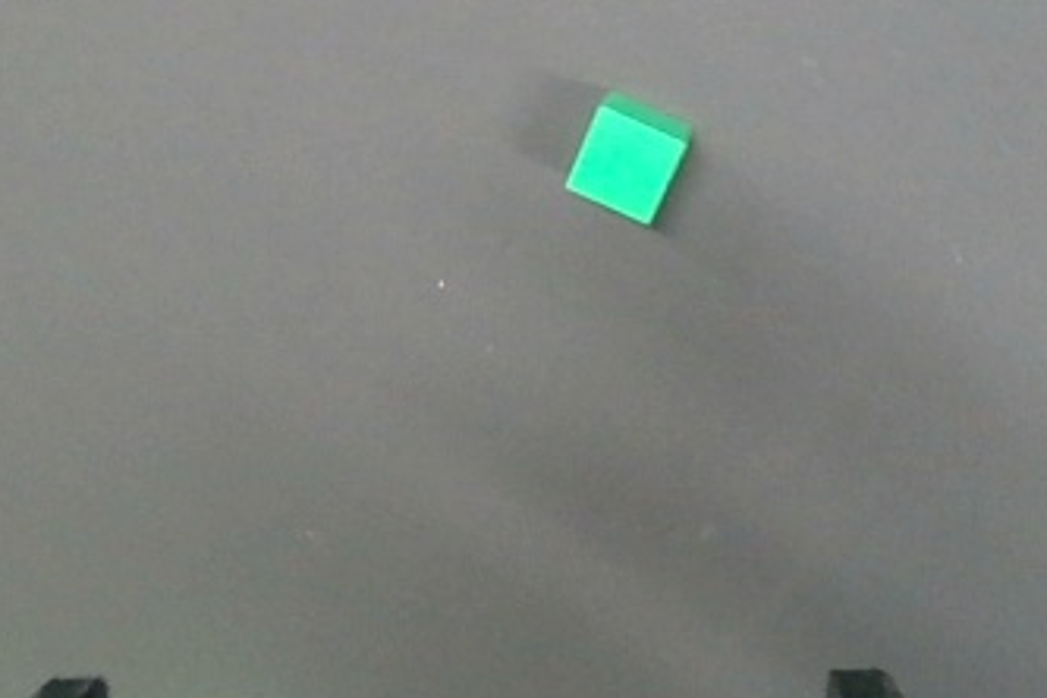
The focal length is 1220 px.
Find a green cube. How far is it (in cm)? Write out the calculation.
Pixel: (636, 146)
Endpoints: (585, 138), (674, 177)
Apparent span = sqrt((674 - 585)**2 + (177 - 138)**2) = 97 px
Physical span ~ 3.7 cm
Distance = focal length * physical span / apparent span = 1220 * 3.7 / 97 = 46.5 cm
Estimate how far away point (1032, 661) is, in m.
0.535
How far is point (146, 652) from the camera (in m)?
0.616
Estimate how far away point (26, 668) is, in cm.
63.3
